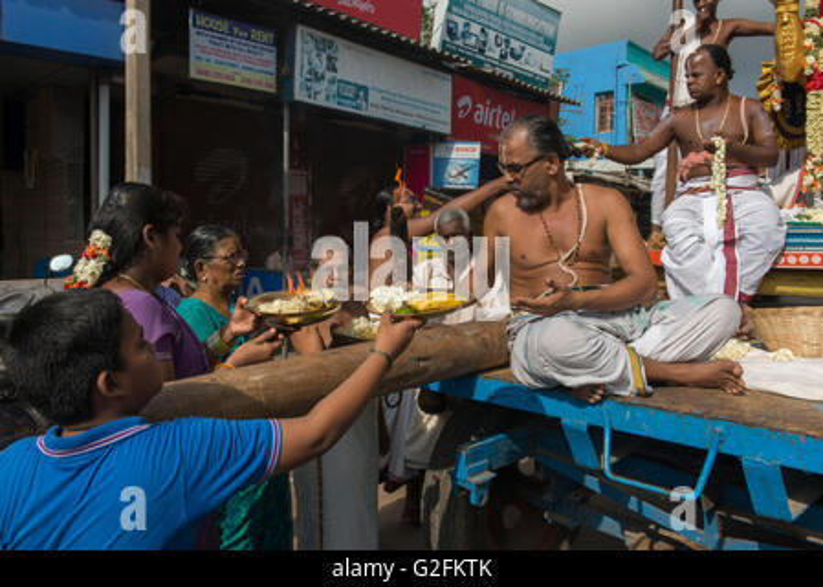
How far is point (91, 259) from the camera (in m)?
1.85
